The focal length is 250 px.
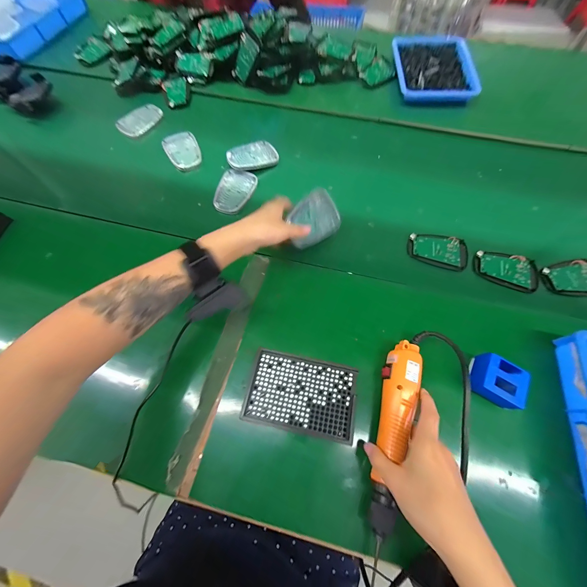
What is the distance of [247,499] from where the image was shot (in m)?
0.586

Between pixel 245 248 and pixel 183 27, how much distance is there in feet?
2.353

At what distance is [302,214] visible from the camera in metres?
0.398

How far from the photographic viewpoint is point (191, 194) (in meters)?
0.685

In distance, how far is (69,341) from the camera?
211 mm

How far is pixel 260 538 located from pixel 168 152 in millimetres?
711

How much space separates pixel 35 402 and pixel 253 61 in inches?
29.19

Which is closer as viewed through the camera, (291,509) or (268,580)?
(268,580)

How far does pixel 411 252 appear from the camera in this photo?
0.436 meters

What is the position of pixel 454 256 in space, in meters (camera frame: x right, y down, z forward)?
(0.274, -0.063, 0.426)

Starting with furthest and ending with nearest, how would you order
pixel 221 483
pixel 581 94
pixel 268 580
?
pixel 581 94 → pixel 221 483 → pixel 268 580

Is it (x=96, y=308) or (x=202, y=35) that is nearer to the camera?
(x=96, y=308)

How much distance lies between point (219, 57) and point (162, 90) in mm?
162

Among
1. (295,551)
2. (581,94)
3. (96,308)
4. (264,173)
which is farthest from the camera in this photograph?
(581,94)

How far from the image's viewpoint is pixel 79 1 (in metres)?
0.777

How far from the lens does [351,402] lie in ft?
1.047

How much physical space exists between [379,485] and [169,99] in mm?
856

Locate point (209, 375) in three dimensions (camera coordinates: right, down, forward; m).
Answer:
(-0.114, 0.112, 0.342)

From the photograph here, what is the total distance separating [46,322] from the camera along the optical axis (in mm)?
213

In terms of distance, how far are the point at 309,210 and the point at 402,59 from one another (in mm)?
545

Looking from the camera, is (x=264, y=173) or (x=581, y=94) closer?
(x=264, y=173)

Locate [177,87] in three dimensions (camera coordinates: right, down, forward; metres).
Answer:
(-0.288, -0.511, 0.622)

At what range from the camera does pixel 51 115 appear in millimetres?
644
